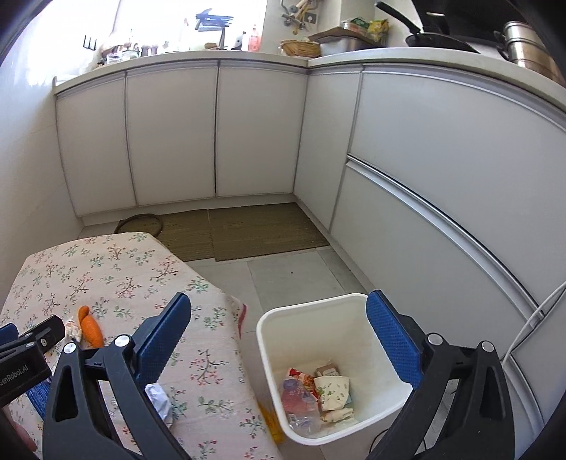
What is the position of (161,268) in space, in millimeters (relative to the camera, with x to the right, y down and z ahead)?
(-240, 69, 398)

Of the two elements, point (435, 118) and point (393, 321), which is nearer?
point (393, 321)

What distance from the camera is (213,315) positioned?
32.3 centimetres

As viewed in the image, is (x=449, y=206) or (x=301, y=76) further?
(x=301, y=76)

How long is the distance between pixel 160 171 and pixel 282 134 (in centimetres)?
59.8

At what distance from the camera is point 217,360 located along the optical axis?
0.258 meters

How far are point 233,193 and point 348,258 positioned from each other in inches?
24.81

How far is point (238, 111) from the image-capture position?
835 mm

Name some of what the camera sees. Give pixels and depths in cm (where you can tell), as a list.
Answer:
- paper cup [332, 389]: 39.0 cm
- white cable [535, 312]
- tiled floor [296, 280]: 76.9 cm
- white bin [279, 357]: 41.9 cm
- counter [226, 57]: 65.8 cm
- plastic bottle [295, 393]: 37.9 cm

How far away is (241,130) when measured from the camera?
0.888m

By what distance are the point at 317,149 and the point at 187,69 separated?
66.2 centimetres

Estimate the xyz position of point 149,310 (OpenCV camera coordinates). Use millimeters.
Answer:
(-217, 127, 304)

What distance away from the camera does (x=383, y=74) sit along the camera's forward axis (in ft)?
1.457

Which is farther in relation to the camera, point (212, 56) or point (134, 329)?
point (212, 56)

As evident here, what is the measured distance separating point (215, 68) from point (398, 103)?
715mm

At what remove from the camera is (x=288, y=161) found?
41.48 inches

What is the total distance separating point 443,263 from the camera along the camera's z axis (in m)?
0.388

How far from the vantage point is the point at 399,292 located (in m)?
0.529
